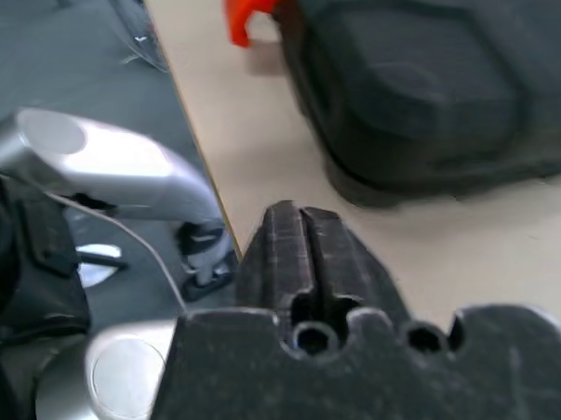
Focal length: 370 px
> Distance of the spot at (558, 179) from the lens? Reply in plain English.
Approximately 0.183 m.
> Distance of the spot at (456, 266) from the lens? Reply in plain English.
Approximately 0.165 m.
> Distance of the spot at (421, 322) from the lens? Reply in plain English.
Approximately 0.062 m.
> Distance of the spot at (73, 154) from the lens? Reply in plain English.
Approximately 0.353 m.
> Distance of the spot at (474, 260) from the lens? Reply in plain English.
Approximately 0.166 m.
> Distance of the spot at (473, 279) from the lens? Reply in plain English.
Approximately 0.163 m.
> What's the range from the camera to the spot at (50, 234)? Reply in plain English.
I'd estimate 0.294 m.
